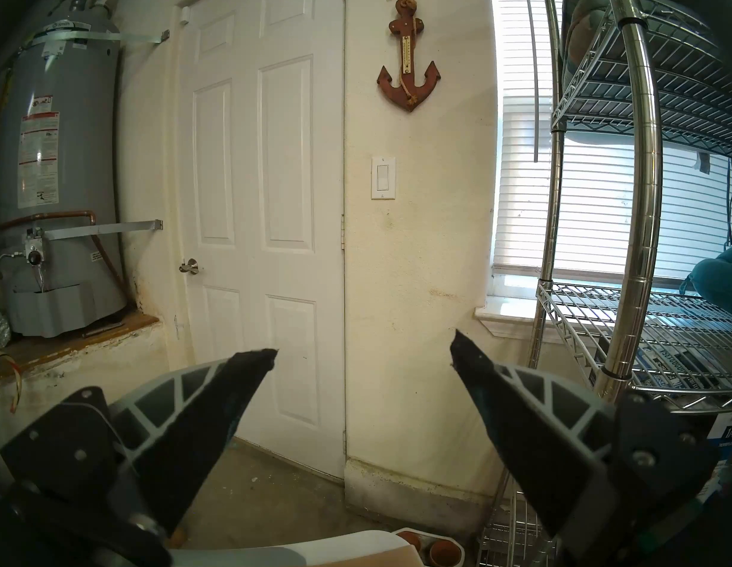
(1) What's the distance between point column 494, row 319 and point column 188, row 65 (centimetres)? Tell me briefly.
Solution: ~149.1 centimeters
(2) which one closer to camera, point column 176, row 304 or the wall located at column 363, row 354? Tell me briefly.
Solution: It looks like the wall located at column 363, row 354 is nearer.
(3) Give the depth of point column 188, row 65 relative to the camera. I need it in centimetres. Tell me briefly.
Solution: Approximately 101.3 centimeters.
(4) quick check: point column 231, row 301 or point column 621, row 119 closer to cam? Tell me briefly.
Solution: Point column 621, row 119 is the nearer one.
(5) How far away does point column 329, row 311 sit from the point where this was shot (centimetres)? Tell me briefly.
Solution: The depth is 97.3 centimeters.
(6) Measure how far point column 231, row 301 and the wall located at column 363, row 354 are from each other. I need it in centimetres. Tell me briefly.
Solution: Looks like 61.3 centimeters.
(7) Quick one: depth of point column 426, row 245 (centimetres)? Tell me briefly.
Solution: It's roughly 77.1 centimeters from the lens.
